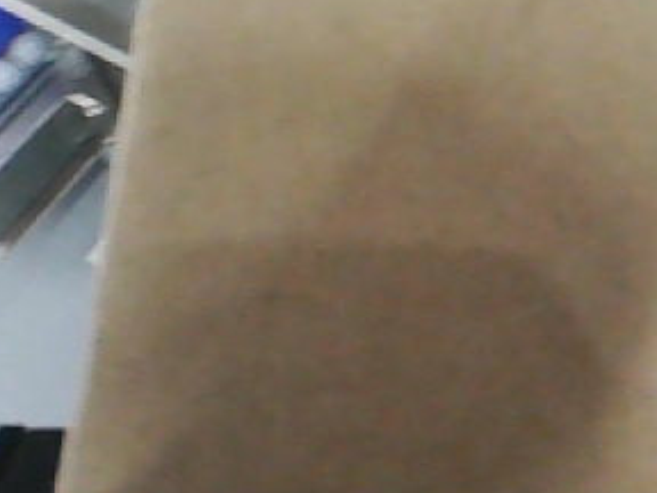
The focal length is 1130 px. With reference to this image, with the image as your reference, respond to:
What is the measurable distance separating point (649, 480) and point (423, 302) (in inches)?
0.78

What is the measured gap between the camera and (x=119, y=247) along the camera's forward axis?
8.3cm

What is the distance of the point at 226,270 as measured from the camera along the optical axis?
0.262ft

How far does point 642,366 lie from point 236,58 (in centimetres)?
3.6

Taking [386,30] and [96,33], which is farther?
[96,33]

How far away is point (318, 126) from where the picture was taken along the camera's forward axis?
0.080m

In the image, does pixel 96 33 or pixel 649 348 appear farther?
pixel 96 33

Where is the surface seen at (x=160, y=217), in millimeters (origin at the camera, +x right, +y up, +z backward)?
(-12, 2, -82)

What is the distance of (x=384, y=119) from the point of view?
79mm

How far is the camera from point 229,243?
8.0cm

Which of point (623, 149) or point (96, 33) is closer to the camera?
point (623, 149)

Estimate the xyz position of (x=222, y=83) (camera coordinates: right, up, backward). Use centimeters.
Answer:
(-0.8, 1.2, -8.2)

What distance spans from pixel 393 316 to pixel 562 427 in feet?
0.046

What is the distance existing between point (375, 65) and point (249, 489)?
3.1 cm

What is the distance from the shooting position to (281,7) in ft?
0.266

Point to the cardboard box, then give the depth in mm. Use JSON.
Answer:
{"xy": [498, 133], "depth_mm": 78}

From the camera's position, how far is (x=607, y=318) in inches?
3.09

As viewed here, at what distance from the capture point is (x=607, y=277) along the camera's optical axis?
7.8 cm
